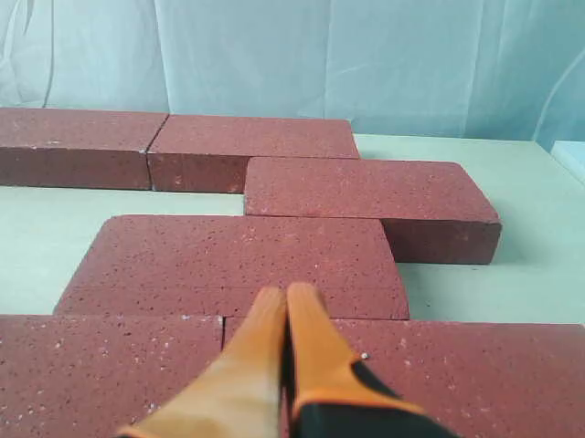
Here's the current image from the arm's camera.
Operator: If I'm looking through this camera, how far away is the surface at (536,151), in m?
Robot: 0.643
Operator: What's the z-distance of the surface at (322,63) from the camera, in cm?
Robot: 67.9
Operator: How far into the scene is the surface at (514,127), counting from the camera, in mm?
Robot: 724
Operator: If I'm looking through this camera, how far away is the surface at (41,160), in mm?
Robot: 494
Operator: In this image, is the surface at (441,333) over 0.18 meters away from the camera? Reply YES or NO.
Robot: YES
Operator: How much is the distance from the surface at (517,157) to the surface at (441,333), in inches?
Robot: 17.6
